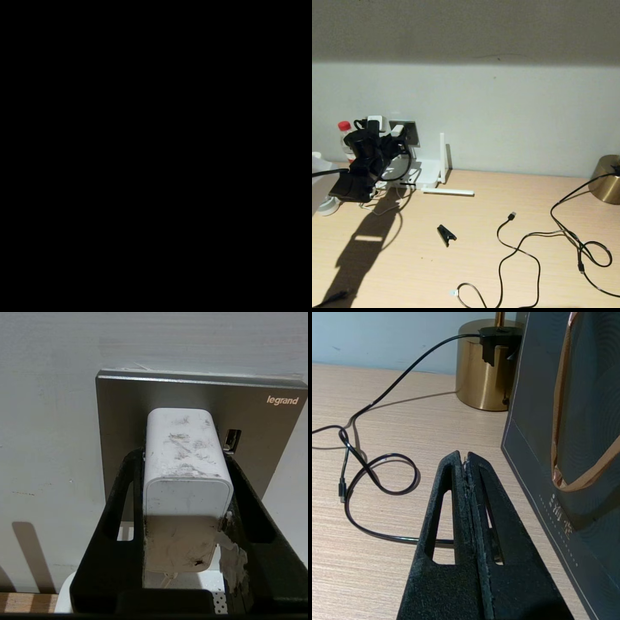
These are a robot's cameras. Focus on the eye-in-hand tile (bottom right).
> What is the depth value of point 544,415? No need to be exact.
Around 34cm
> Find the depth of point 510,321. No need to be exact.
Around 52cm
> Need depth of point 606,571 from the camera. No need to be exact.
Around 27cm
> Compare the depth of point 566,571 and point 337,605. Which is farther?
Point 566,571
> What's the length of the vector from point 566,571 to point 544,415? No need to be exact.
Around 15cm
